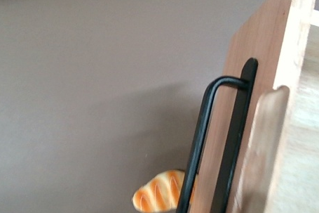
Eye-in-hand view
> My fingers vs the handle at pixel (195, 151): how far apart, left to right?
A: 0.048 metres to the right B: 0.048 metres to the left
A: 0.048 metres to the right
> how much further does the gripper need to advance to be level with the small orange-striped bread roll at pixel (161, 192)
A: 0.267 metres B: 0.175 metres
A: 0.267 metres
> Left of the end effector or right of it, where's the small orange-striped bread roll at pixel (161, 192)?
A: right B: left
A: right
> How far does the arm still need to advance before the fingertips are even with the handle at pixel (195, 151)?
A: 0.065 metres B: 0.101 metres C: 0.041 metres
A: 0.065 metres
